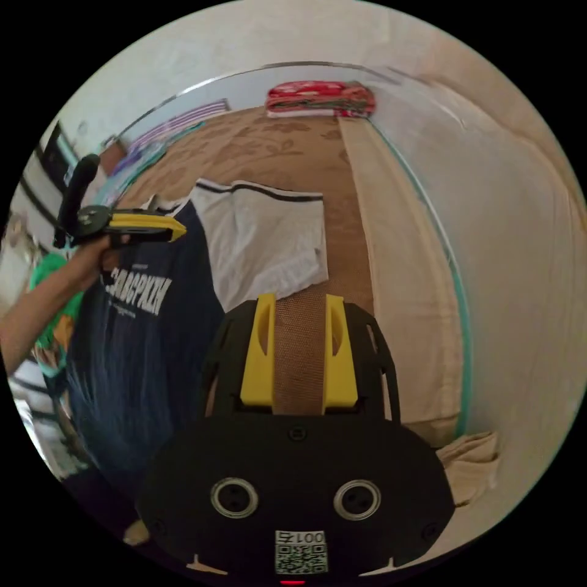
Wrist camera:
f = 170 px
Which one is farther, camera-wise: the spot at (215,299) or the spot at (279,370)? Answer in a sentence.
I'd go with the spot at (215,299).
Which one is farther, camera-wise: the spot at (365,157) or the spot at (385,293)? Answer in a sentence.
I'd go with the spot at (365,157).
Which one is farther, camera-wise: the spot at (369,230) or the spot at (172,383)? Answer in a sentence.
I'd go with the spot at (369,230).
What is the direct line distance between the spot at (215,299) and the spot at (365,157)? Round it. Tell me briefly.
Close to 57 cm.
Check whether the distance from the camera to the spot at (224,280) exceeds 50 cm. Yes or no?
no
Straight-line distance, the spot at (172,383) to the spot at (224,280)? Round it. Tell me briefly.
Roughly 20 cm.
